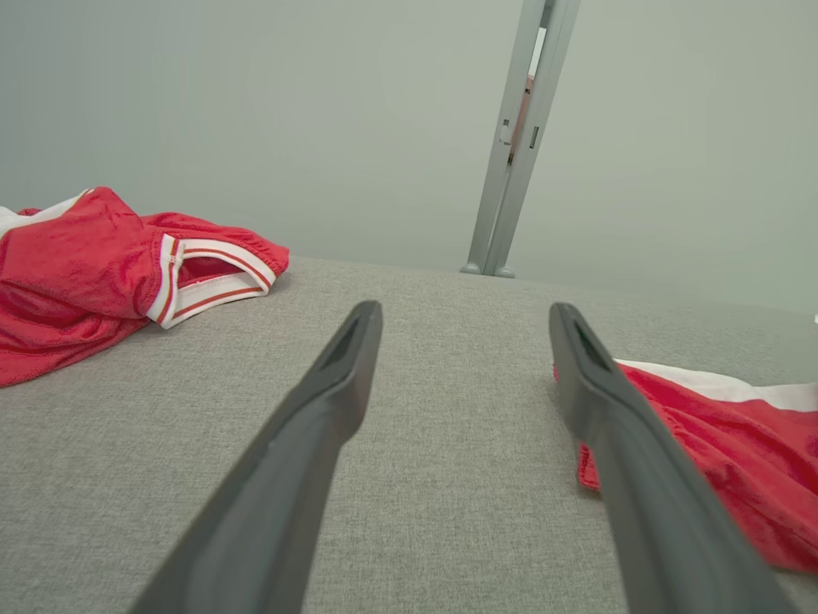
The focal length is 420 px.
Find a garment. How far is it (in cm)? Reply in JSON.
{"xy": [53, 278], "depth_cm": 23.9}
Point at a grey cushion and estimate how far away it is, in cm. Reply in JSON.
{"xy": [67, 466], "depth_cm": 20.0}
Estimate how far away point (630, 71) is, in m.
0.65
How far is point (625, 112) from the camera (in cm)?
67.8
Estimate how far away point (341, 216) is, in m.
0.71
